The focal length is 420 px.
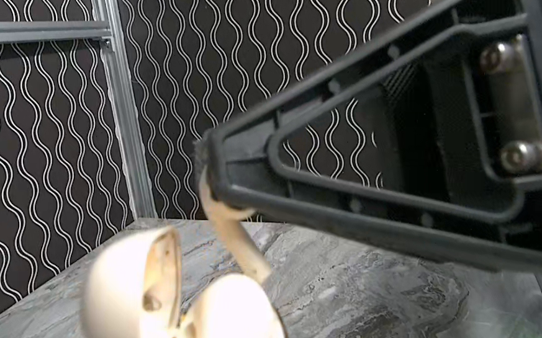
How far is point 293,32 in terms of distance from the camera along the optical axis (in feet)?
2.413

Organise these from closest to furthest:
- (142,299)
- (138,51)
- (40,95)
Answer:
(142,299) → (40,95) → (138,51)

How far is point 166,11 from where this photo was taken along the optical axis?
2.683 feet

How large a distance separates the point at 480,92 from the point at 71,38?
826 mm

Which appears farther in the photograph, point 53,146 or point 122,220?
point 122,220

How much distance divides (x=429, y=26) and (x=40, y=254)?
0.784 metres

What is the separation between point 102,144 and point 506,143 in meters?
0.873

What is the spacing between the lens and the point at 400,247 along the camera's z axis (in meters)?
0.100

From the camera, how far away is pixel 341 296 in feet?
1.831

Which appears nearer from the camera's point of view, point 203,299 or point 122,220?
point 203,299

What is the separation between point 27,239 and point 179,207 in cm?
33.1

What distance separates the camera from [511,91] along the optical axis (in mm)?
99

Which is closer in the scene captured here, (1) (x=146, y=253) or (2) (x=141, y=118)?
(1) (x=146, y=253)

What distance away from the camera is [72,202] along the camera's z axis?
0.789 m

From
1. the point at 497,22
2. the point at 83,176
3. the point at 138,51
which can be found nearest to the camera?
the point at 497,22

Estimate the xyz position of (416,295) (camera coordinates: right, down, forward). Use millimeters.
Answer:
(178, 145, 546)

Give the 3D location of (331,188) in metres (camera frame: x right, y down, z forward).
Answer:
(0.013, 0.004, 0.096)

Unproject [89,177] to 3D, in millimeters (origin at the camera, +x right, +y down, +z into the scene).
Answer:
(-376, 13, 832)

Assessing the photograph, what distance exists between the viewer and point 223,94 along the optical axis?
0.825 m

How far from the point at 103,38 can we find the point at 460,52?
0.886 metres

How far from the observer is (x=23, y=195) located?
68.9 centimetres

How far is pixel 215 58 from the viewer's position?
2.654 feet
